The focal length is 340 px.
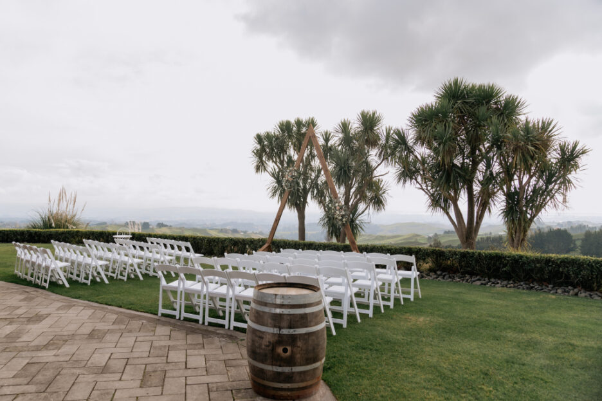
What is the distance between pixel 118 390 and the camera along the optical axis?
2428 millimetres

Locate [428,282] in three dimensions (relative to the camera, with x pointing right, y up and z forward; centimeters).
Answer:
(300, -192, 793)

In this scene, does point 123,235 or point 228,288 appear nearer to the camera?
point 228,288

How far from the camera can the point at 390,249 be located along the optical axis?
9.58 metres

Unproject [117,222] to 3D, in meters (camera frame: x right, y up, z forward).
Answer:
(-9.07, -1.08, 16.64)

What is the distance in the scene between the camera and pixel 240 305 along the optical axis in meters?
3.94

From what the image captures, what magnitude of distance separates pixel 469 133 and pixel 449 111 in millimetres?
1024

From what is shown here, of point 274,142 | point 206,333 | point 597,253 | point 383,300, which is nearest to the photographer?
point 206,333

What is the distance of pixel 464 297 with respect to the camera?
620 centimetres

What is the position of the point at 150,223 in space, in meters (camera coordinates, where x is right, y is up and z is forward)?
(-6.81, -1.02, 15.22)

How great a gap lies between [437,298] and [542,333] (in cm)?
193

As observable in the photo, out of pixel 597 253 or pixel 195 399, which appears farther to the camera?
pixel 597 253

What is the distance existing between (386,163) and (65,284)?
1109 centimetres

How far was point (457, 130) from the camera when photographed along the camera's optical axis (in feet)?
36.5

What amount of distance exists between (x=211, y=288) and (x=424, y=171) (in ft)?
30.5

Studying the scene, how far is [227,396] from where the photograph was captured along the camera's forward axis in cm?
238

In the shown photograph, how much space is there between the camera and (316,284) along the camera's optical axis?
3.47 metres

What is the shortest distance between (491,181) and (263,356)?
10251 millimetres

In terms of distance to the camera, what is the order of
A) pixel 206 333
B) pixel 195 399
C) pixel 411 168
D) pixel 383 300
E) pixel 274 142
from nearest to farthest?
pixel 195 399
pixel 206 333
pixel 383 300
pixel 411 168
pixel 274 142

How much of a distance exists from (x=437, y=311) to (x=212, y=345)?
3.33 meters

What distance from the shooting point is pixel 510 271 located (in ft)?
25.1

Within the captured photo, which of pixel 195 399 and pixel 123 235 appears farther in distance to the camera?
pixel 123 235

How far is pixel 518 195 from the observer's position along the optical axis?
32.8 feet
